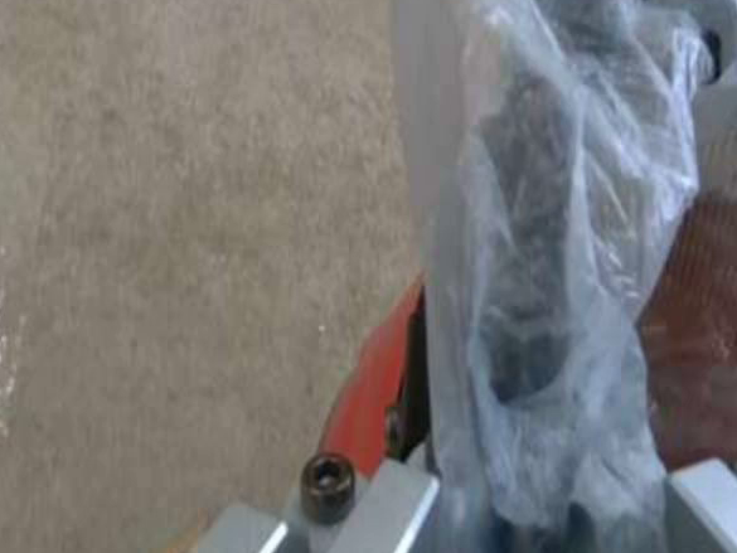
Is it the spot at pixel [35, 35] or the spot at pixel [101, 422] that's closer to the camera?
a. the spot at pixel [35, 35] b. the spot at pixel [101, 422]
b. the spot at pixel [101, 422]
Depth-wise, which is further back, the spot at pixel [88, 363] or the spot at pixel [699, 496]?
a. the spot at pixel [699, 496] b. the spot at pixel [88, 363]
b. the spot at pixel [88, 363]
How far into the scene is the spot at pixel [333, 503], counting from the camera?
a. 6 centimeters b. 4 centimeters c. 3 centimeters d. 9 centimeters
d. 9 centimeters
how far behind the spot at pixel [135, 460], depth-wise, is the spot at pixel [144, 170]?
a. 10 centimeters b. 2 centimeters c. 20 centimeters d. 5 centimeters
a. 10 centimeters
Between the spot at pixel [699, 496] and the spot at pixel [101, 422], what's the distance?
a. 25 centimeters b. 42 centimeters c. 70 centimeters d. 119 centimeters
b. 42 centimeters
